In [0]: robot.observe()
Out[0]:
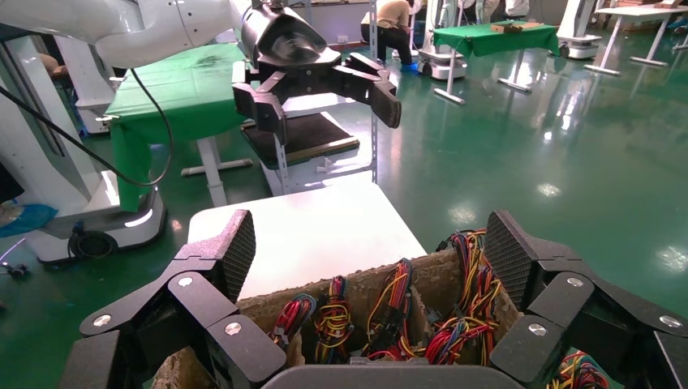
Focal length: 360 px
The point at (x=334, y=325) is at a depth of 17.4 inches.
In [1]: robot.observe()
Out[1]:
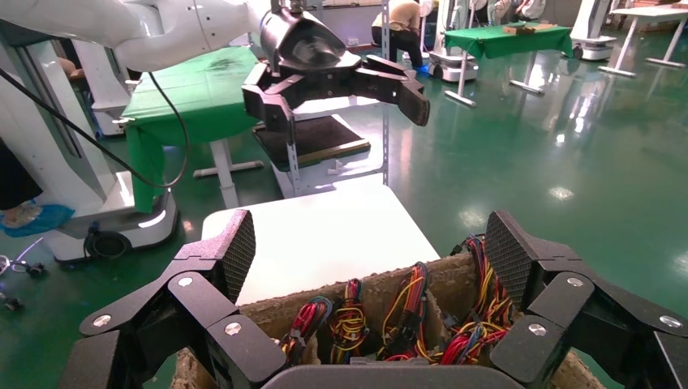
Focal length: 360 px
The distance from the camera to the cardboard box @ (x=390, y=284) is 18.1 inches.
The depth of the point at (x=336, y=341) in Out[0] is 17.2 inches.
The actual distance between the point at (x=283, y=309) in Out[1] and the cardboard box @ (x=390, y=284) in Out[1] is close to 5.5 inches.
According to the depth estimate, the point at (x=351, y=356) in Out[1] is 17.5 inches from the camera.
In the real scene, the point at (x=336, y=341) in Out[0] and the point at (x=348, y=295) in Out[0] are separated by 2.3 inches, point to point.
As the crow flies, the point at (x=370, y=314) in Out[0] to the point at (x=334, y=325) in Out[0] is 2.0 inches.
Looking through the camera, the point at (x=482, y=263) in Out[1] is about 18.6 inches away.
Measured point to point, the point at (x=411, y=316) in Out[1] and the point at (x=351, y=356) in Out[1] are 3.7 inches apart.
